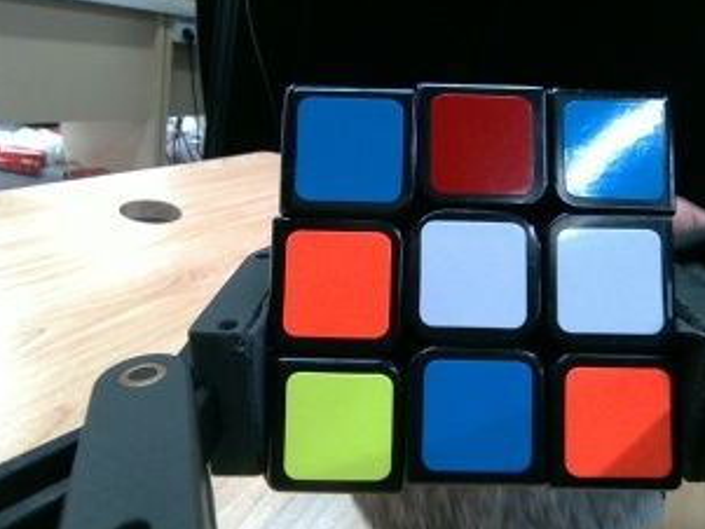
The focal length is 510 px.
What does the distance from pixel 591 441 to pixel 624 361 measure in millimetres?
13

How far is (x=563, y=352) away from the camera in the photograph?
7.6 cm

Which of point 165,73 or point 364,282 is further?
point 165,73

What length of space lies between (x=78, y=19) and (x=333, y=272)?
178.5 centimetres

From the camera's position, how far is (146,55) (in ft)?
5.691

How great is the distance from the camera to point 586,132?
78 mm

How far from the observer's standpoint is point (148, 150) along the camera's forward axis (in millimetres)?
1861

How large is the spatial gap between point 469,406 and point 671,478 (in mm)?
32

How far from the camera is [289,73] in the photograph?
1.471 m

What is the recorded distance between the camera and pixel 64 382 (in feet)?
0.874

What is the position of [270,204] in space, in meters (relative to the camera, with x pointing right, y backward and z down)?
(-0.082, -0.526, -0.061)

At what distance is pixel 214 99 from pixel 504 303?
1.550m

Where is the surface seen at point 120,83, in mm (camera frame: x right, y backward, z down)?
(-742, -1713, -586)

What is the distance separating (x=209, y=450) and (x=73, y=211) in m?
0.411

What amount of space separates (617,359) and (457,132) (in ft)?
0.141

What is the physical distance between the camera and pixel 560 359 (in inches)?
2.95

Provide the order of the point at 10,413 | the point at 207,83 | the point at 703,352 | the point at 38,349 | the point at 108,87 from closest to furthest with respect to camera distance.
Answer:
the point at 703,352
the point at 10,413
the point at 38,349
the point at 207,83
the point at 108,87

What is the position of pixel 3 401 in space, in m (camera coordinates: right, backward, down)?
(-0.161, -0.249, 0.064)

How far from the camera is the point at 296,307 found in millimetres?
81

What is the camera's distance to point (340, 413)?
0.260 feet

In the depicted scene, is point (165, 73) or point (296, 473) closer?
point (296, 473)

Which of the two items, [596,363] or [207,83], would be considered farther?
[207,83]

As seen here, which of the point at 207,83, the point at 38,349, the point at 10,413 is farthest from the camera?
the point at 207,83
